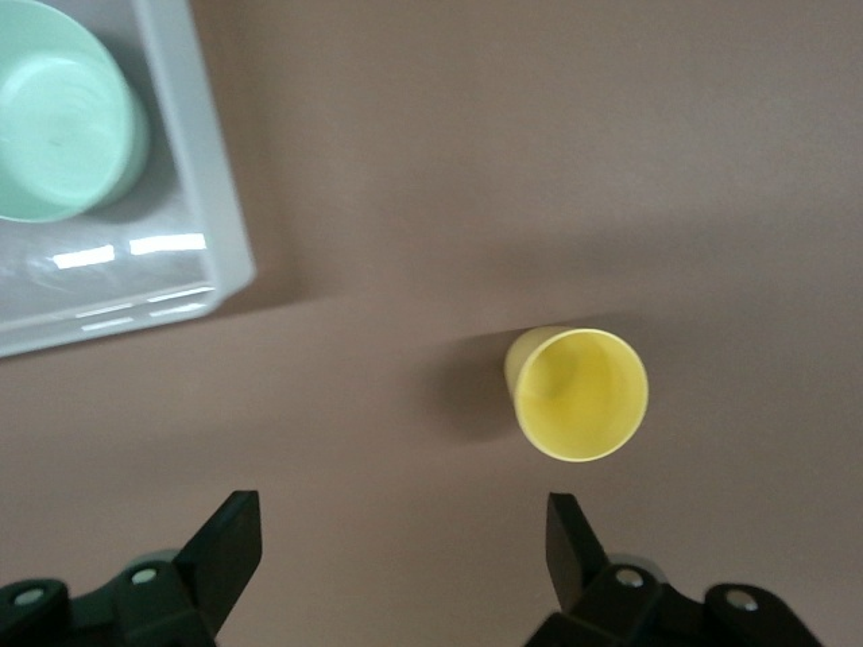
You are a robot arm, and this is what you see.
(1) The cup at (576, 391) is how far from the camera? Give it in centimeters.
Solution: Estimated at 36.5cm.
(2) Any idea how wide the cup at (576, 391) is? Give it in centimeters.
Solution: roughly 8.0cm
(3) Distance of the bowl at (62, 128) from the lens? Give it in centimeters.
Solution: Roughly 33.1cm from the viewpoint.
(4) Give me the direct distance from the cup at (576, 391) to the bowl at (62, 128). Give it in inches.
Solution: Somewhere around 14.9in.
